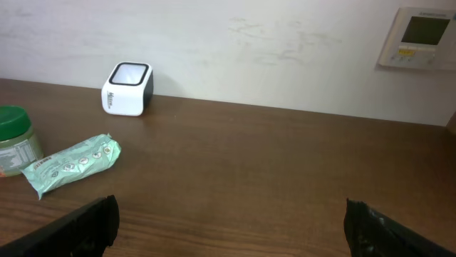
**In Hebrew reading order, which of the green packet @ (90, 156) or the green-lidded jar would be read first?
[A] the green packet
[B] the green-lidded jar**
[A] the green packet

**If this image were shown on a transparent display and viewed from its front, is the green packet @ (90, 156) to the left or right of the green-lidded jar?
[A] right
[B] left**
[A] right

